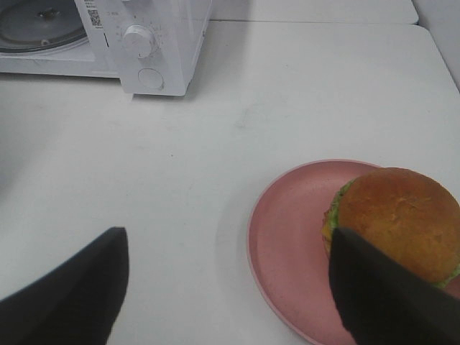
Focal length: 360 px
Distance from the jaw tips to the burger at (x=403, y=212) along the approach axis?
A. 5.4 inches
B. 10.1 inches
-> A
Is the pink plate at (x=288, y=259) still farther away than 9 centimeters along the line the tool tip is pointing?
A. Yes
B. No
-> A
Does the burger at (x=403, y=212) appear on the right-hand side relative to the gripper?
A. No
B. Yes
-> B
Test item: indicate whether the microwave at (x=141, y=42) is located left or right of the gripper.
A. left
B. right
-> A
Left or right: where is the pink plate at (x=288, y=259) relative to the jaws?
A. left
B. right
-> B
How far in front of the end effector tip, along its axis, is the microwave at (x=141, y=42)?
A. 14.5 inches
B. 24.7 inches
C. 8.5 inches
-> A
